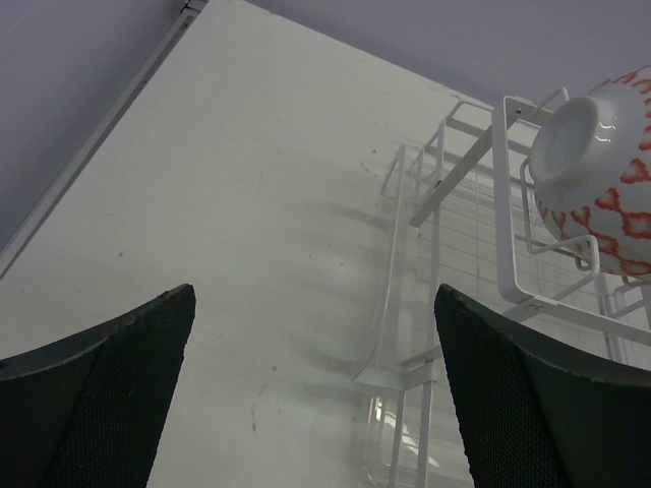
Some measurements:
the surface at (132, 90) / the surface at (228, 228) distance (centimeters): 24.1
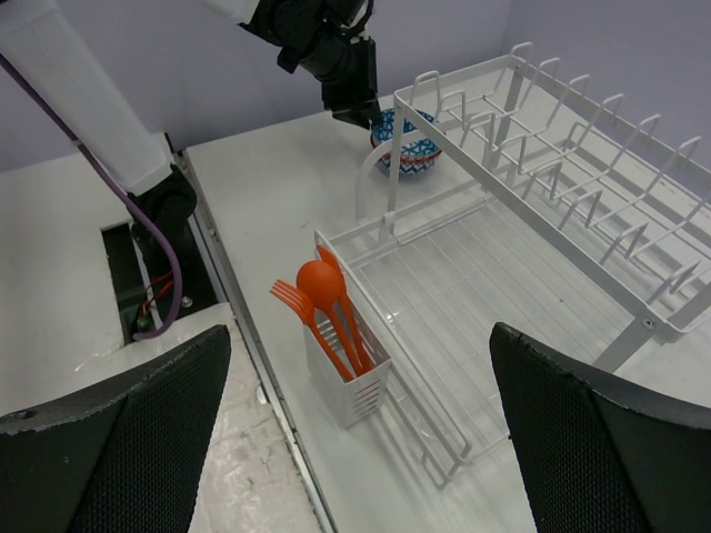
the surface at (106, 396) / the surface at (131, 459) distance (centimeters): 1.4
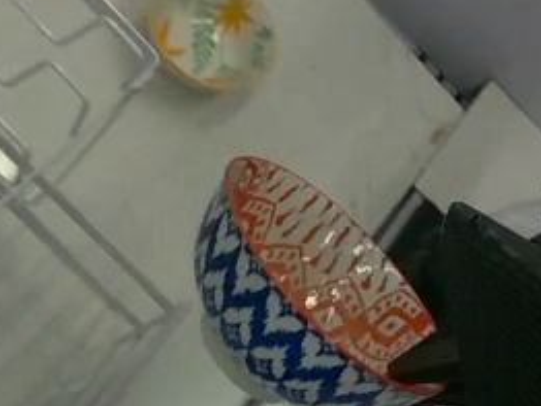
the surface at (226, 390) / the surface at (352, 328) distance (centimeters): 30.0
